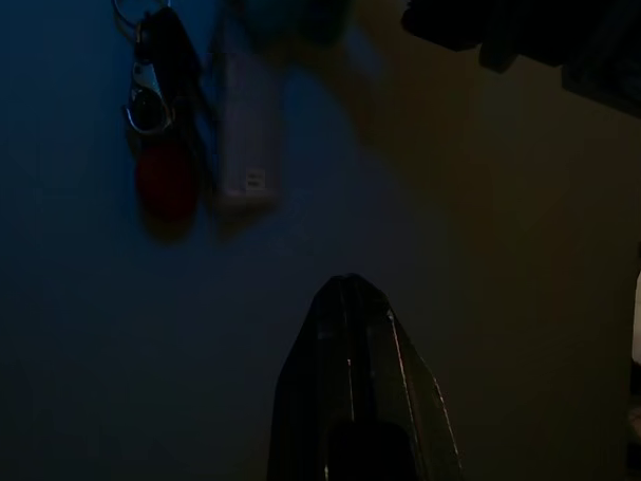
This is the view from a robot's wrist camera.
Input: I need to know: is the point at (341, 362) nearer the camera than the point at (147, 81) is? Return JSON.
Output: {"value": true}
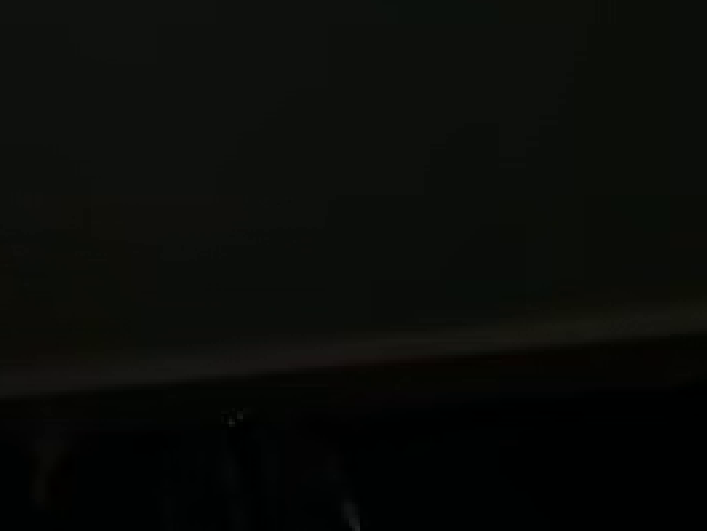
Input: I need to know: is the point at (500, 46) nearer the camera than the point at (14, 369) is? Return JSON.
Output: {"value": true}
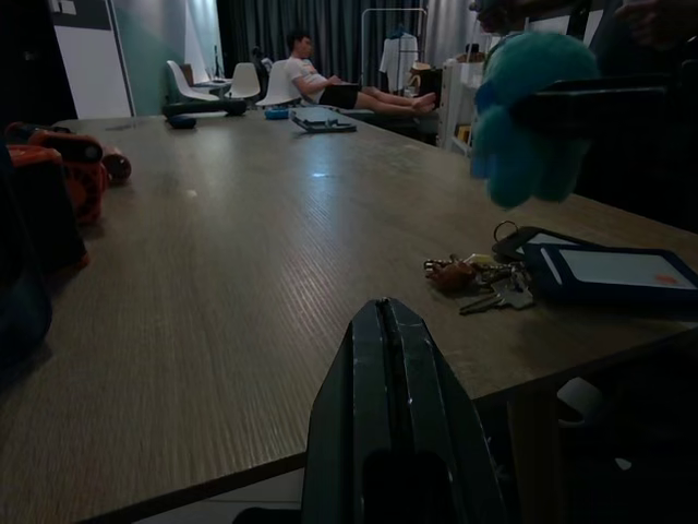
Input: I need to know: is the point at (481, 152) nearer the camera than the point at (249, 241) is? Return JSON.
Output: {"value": true}
